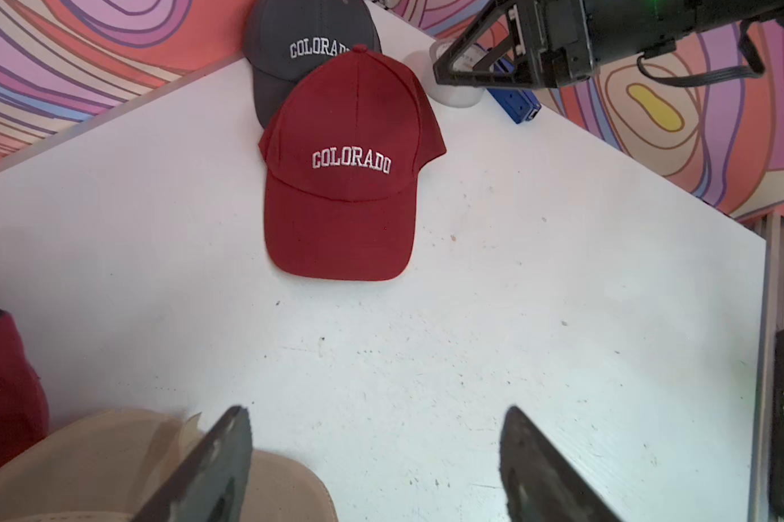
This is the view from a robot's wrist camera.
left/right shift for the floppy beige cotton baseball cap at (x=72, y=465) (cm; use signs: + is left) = 15
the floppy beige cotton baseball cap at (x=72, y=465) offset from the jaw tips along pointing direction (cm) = 6
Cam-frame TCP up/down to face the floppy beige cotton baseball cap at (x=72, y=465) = down
